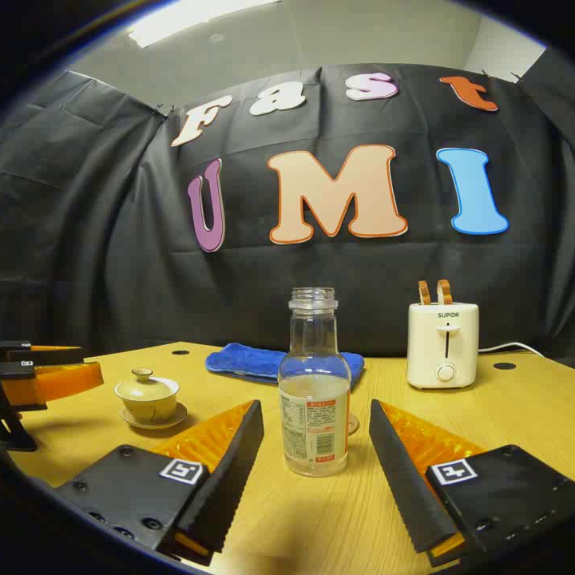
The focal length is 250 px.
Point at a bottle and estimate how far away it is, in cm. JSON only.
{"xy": [314, 391], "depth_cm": 17.5}
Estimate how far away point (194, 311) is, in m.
0.796
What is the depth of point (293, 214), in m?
0.674
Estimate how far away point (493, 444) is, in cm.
18.9
